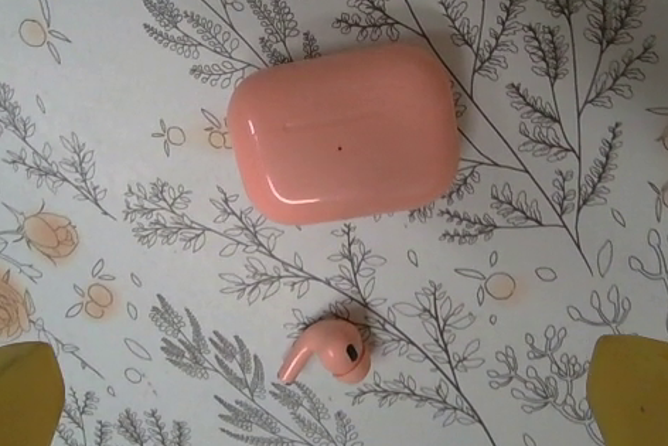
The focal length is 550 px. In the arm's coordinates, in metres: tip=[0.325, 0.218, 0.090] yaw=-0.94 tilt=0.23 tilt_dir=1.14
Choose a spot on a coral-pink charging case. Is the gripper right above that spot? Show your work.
Coral-pink charging case: pixel (344, 136)
Going straight down, the gripper lands at: (346, 229)
Error right in the image ≈ 0.000 m
Error up in the image ≈ 0.027 m
Image right, in the arm's axes = (cos(yaw), sin(yaw)) = (cos(-0.94), sin(-0.94)) = (0.590, -0.808)
Image up, in the arm's axes = (-sin(yaw), cos(yaw)) = (0.808, 0.590)
Move = error right × image right + error up × image up = 0.000 × (0.590, -0.808) + 0.027 × (0.808, 0.590) = (0.022, 0.016) m
Target = tip + move = (0.325, 0.218) + (0.022, 0.016) = (0.347, 0.234) m
Distance to move = √(0.022² + 0.016²) = 0.027 m
Lined up (within 0.02 m)? 0.027 ≥ 0.02, so no
